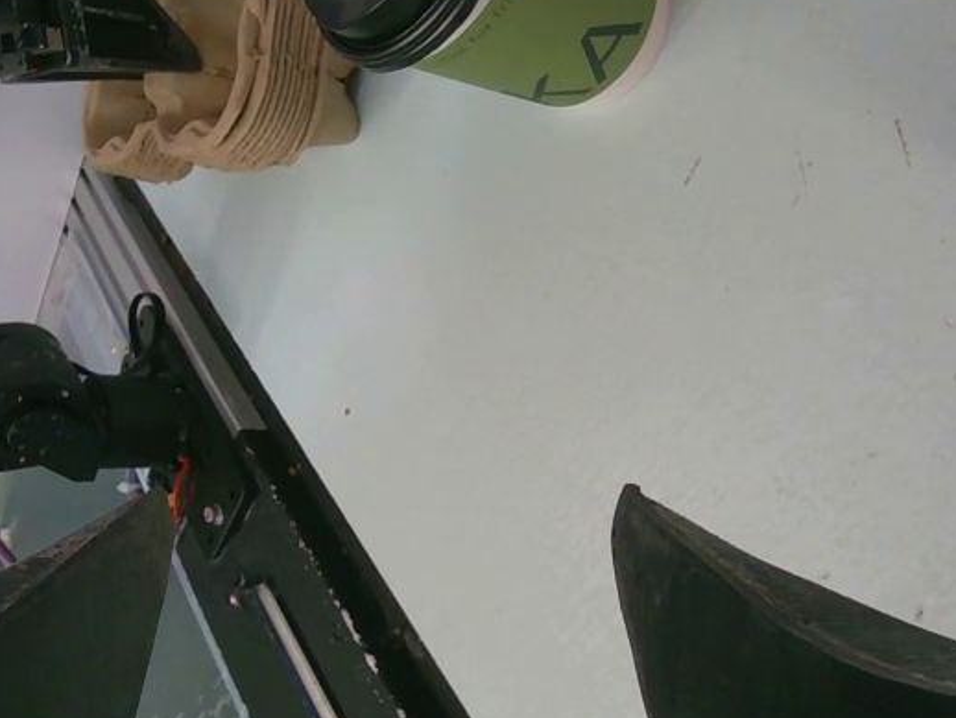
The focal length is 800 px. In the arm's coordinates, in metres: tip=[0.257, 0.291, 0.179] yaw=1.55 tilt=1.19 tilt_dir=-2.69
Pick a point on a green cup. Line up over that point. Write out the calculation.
Green cup: at (539, 37)
Going straight down, the gripper lands at: (774, 495)
Offset right in the image ~ -0.039 m
Offset up in the image ~ 0.147 m
Image right, in the arm's axes = (cos(yaw), sin(yaw)) = (cos(1.55), sin(1.55)) = (0.021, 1.000)
Image up, in the arm's axes = (-sin(yaw), cos(yaw)) = (-1.000, 0.021)
Move = offset right * image right + offset up * image up = -0.039 * (0.021, 1.000) + 0.147 * (-1.000, 0.021) = (-0.148, -0.036) m
Target = tip + move = (0.257, 0.291) + (-0.148, -0.036) = (0.109, 0.255) m
Length of the move = sqrt((-0.148)**2 + (-0.036)**2) = 0.152 m
Already lined up (within 0.02 m)? 0.152 >= 0.02, so no
